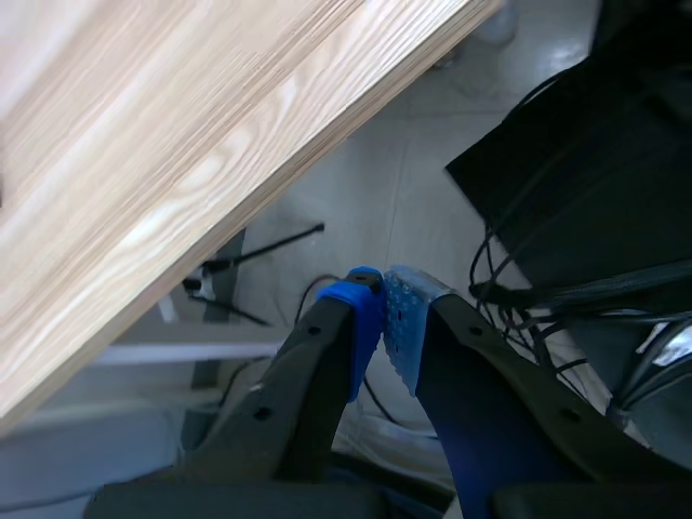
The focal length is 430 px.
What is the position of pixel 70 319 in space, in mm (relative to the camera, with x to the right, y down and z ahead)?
(-164, 30, 248)

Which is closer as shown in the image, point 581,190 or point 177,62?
point 177,62

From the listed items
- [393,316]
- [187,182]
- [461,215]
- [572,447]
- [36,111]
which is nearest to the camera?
[572,447]

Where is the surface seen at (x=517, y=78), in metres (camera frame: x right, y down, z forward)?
(0.356, -0.404, 0.894)

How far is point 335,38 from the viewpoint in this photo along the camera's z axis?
190 millimetres

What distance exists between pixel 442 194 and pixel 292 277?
16.33 inches

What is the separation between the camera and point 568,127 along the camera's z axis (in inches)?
13.94

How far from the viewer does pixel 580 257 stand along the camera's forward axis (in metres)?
0.34

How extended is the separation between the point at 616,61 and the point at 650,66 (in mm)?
25

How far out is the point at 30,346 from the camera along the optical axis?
0.860 feet

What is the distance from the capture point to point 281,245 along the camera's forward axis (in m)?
1.09

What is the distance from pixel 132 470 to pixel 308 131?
1.02 m

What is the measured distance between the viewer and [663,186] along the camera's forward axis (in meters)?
0.32

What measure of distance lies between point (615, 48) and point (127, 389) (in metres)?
1.00

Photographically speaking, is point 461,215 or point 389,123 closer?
point 461,215

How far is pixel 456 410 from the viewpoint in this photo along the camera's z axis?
0.287 ft

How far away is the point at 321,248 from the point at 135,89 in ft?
2.60

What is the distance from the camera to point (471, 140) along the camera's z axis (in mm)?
915

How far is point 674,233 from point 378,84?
0.27 meters

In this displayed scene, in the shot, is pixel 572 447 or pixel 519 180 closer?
pixel 572 447

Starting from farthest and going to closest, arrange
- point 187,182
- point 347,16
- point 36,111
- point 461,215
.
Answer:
1. point 461,215
2. point 36,111
3. point 187,182
4. point 347,16

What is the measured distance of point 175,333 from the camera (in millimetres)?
448

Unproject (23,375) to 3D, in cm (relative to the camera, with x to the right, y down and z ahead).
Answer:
(-20.3, 6.7, 26.2)
